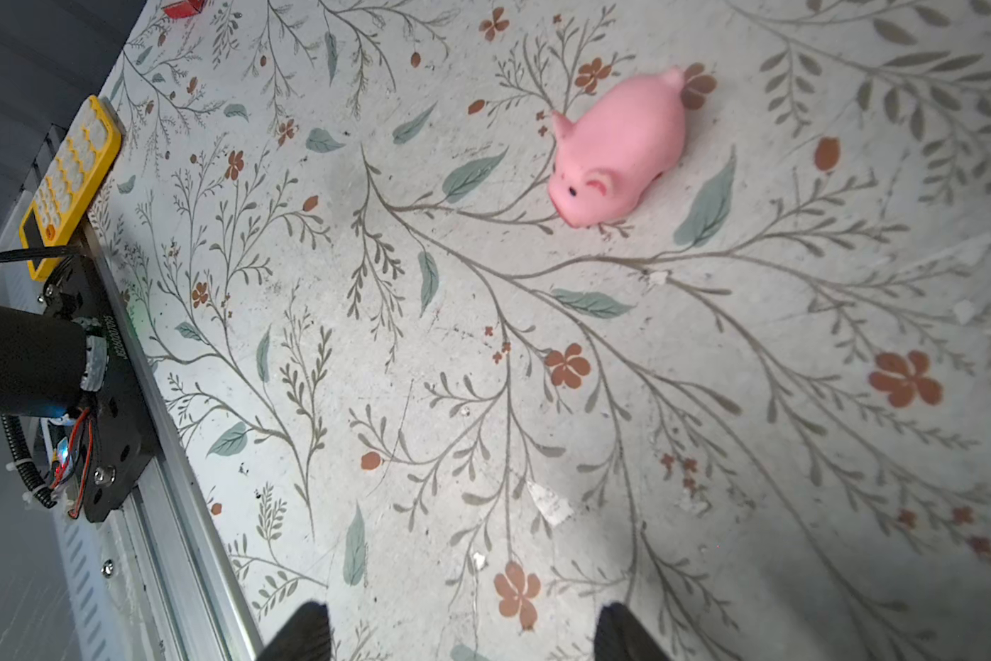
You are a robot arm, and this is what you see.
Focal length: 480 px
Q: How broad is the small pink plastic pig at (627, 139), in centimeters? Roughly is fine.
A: It's about 3 cm across.
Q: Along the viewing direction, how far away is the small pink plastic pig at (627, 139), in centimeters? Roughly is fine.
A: Close to 14 cm.
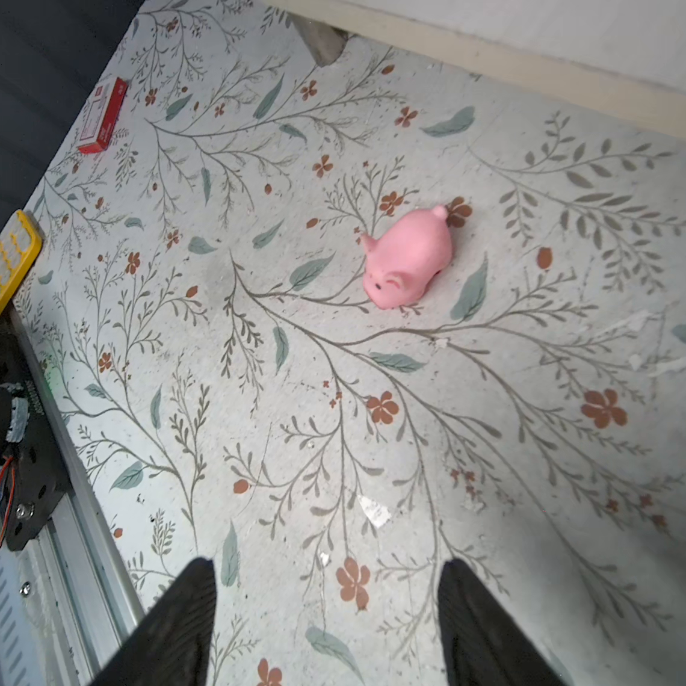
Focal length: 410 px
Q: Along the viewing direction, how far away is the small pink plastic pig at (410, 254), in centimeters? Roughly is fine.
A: Close to 18 cm.
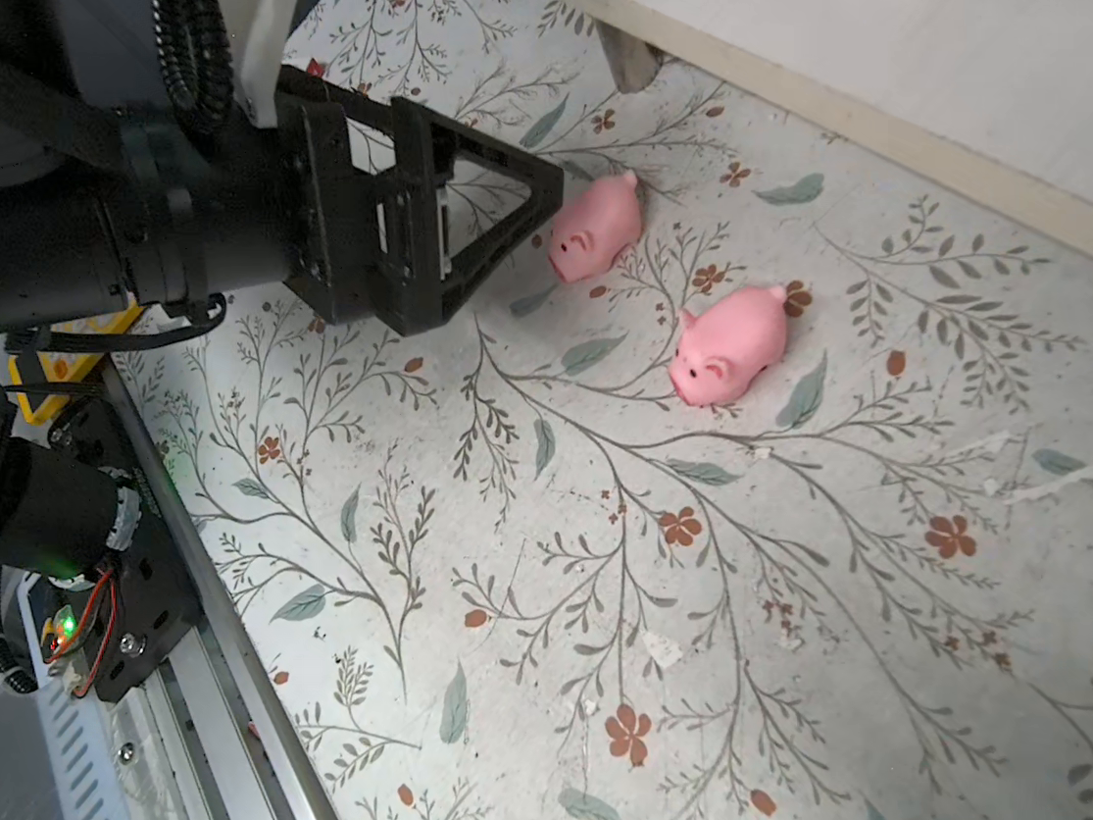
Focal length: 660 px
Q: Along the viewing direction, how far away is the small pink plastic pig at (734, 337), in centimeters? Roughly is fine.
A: Close to 24 cm.
